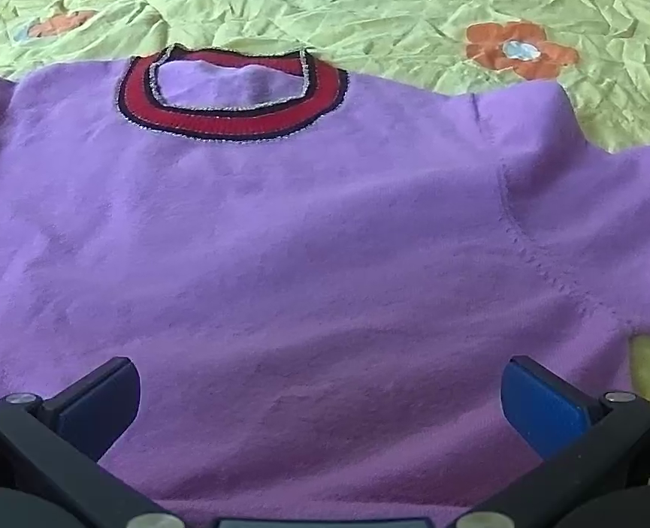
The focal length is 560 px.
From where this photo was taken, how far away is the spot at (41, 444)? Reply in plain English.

I'd estimate 7.3 cm.

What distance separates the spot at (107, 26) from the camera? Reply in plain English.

Around 46.0 cm.

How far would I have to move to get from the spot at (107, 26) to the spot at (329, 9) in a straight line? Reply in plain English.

I get 20.8 cm.

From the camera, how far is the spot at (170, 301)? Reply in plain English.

Approximately 24.9 cm.

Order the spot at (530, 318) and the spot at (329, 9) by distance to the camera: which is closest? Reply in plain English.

The spot at (530, 318) is closest.

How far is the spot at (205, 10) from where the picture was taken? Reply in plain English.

Close to 47.7 cm.

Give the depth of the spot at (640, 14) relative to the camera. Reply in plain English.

Its depth is about 49.1 cm.

